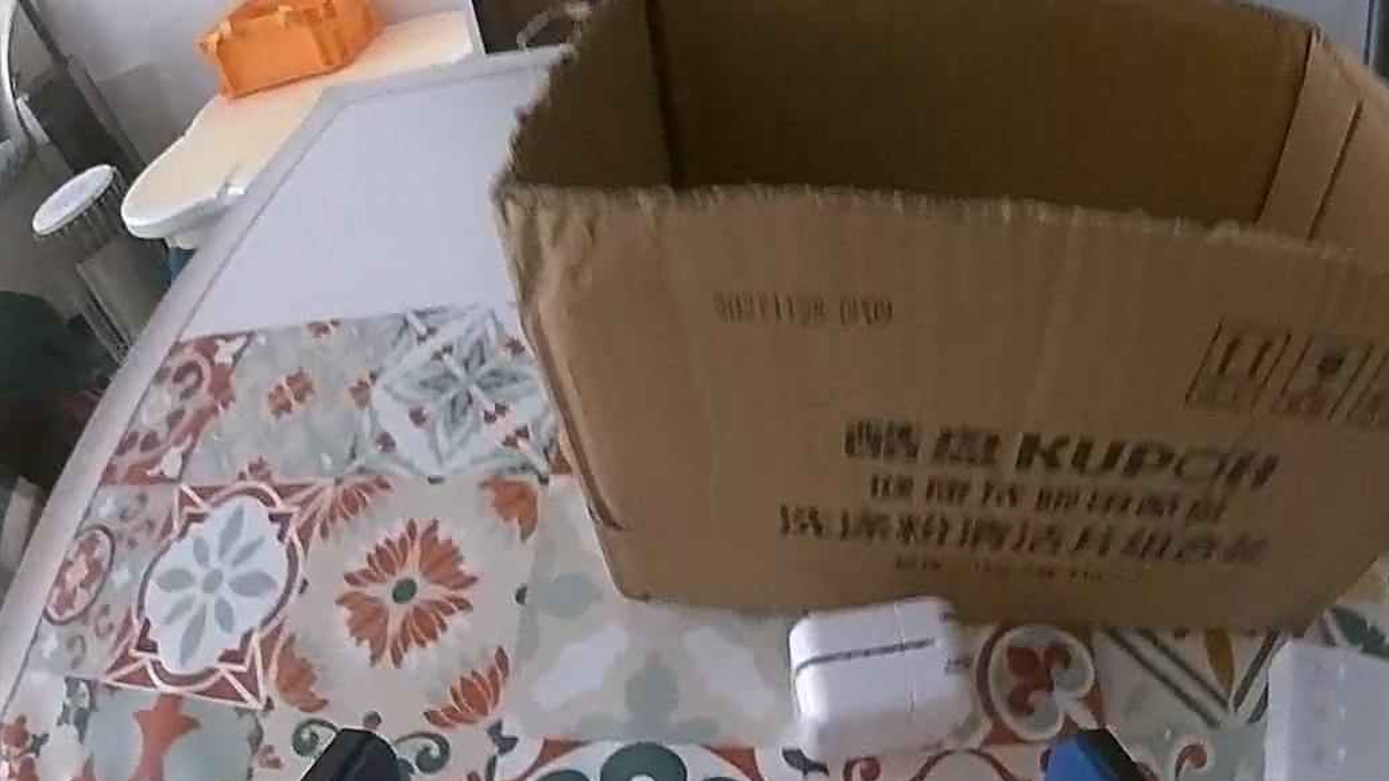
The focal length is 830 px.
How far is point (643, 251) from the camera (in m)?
0.143
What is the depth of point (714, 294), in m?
0.150
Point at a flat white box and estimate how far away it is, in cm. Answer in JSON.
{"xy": [1346, 715], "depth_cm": 19.6}
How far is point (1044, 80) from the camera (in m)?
0.232
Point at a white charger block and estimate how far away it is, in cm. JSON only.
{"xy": [875, 677], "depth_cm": 19.4}
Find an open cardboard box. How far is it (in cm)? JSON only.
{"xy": [1003, 345], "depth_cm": 15.0}
